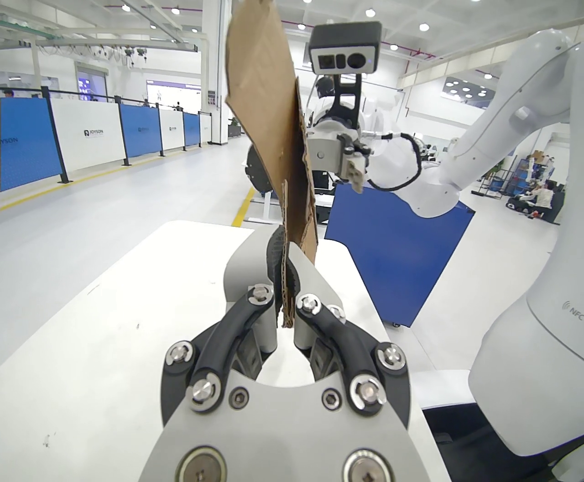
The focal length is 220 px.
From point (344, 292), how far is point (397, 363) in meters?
0.460

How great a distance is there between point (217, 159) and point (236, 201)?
9.788 feet

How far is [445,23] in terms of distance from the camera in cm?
411.4

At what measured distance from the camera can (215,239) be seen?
657 millimetres

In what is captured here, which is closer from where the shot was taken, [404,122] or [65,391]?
[65,391]

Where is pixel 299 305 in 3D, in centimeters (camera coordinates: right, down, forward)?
(0.6, 2.4, 9.0)

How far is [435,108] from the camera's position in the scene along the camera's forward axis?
6061 millimetres

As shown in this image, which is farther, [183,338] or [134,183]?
[134,183]

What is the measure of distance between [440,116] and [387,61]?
91.04 inches

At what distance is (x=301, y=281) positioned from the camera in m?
0.103

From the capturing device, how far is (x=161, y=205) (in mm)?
2516

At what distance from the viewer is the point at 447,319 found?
1.492 meters

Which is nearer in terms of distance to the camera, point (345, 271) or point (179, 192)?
point (345, 271)

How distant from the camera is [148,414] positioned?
0.249 metres

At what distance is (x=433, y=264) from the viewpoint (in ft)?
3.511

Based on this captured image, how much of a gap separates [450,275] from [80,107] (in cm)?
497.8

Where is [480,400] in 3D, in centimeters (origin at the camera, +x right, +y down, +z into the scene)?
(33.1, 26.0, 33.5)

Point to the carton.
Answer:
(278, 149)
